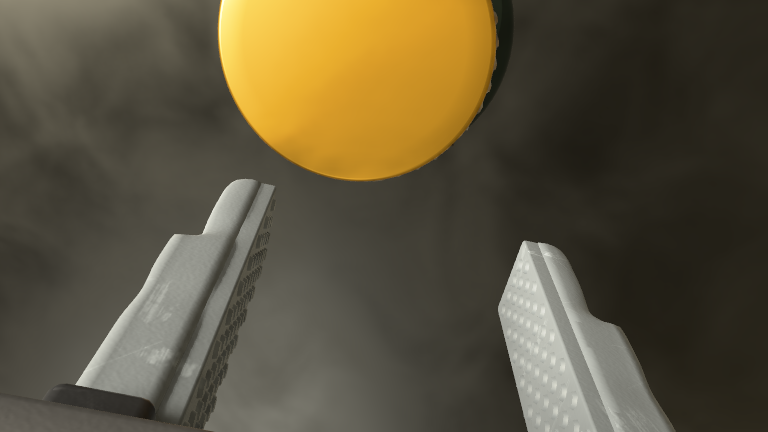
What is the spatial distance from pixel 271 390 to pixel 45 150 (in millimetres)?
163

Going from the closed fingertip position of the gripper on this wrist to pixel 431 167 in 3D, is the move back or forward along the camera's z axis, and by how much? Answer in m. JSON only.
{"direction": "forward", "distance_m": 0.137}

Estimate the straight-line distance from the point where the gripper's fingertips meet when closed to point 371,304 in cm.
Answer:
16.8

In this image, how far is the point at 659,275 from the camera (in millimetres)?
292

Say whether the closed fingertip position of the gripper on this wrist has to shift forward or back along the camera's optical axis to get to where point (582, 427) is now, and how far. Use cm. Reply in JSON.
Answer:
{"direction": "back", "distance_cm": 5.2}

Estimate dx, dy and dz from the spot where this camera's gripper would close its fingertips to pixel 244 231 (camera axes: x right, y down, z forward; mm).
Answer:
(-28, -5, -28)

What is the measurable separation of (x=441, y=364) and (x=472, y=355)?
0.016 metres

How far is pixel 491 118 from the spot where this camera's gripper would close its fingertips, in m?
0.142

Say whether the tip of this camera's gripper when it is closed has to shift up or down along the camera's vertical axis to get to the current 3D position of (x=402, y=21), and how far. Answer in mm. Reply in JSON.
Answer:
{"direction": "up", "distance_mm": 47}

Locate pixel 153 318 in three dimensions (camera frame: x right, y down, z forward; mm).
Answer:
(-33, 15, 95)

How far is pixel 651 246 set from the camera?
0.945 feet

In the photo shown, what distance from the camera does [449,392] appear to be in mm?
328

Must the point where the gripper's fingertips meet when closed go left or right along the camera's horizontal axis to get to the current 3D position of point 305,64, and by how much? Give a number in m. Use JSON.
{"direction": "left", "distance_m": 0.019}

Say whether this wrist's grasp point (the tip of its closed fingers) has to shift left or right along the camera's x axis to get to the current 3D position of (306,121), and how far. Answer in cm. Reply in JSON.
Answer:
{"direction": "left", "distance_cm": 1.9}

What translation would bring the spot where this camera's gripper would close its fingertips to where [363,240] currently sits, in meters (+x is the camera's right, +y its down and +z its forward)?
(-0.011, 0.004, 0.154)

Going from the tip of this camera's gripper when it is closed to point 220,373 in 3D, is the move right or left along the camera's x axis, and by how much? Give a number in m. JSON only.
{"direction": "left", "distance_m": 0.029}

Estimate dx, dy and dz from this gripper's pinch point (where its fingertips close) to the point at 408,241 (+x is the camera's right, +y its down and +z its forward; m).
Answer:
(0.009, 0.004, 0.151)

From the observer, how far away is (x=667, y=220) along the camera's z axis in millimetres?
283

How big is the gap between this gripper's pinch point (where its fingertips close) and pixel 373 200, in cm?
14.7

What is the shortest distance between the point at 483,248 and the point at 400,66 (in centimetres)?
17.4
